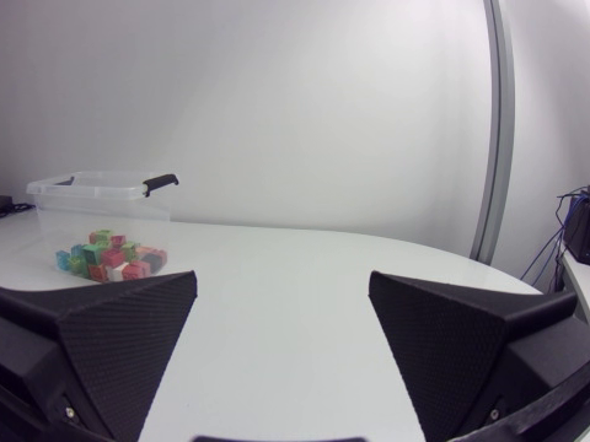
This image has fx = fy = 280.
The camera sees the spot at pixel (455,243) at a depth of 868 millimetres.
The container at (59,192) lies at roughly 332 millimetres from the camera.
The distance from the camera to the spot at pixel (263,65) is 687 millimetres.
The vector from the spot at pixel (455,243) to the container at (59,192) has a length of 1093 millimetres.
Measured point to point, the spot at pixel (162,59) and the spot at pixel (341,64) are 526 millimetres apart.
